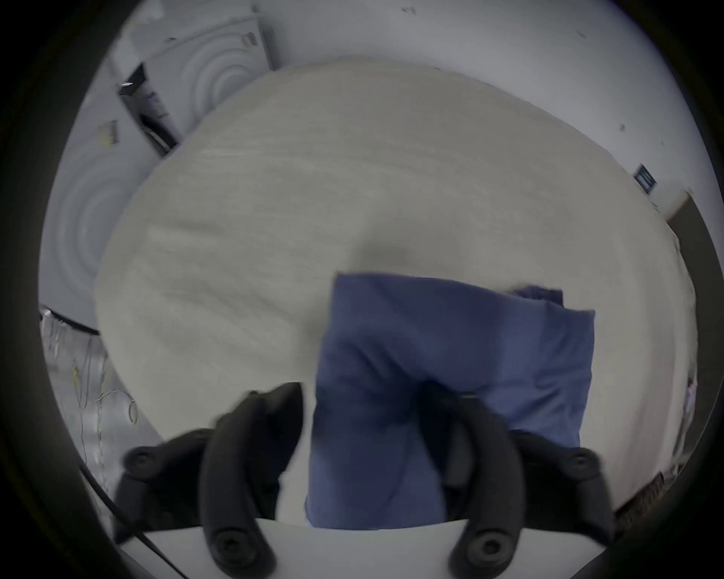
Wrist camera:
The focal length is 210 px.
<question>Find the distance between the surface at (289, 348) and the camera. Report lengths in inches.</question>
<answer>Roughly 6.4 inches.</answer>
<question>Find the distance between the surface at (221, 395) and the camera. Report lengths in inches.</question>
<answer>Roughly 6.0 inches.</answer>
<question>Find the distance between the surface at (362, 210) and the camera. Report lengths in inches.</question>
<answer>Roughly 8.0 inches.</answer>
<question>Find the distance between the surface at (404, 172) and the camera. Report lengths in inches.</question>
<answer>Roughly 8.7 inches.</answer>
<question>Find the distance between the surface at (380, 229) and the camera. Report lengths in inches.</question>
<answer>Roughly 7.7 inches.</answer>
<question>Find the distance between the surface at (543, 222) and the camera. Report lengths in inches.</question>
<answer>Roughly 7.6 inches.</answer>
